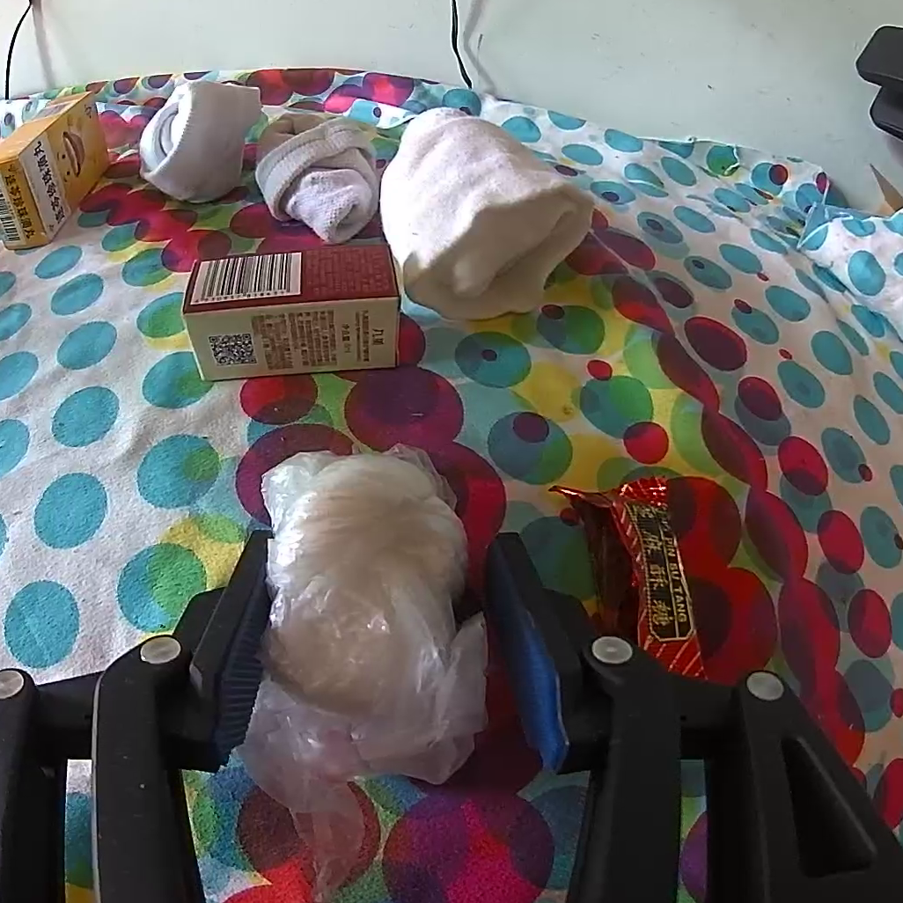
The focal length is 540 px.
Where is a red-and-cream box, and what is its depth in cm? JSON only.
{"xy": [292, 314], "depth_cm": 14.6}
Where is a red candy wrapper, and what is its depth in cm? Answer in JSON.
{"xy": [649, 578], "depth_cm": 10.5}
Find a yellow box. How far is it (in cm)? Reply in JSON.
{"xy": [42, 183], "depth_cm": 20.5}
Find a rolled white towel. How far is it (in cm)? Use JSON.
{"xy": [482, 225], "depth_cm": 15.0}
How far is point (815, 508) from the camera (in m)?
0.133
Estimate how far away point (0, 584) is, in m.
0.118
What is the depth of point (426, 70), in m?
0.298
